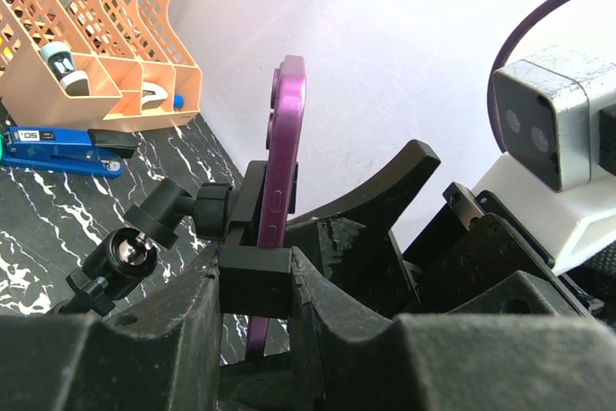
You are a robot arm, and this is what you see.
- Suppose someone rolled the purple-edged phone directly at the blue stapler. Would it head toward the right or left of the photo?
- left
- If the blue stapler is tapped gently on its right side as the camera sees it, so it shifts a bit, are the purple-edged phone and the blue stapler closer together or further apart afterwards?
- further apart
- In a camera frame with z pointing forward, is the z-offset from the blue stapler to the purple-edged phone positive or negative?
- negative
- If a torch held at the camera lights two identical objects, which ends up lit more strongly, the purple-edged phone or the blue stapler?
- the purple-edged phone
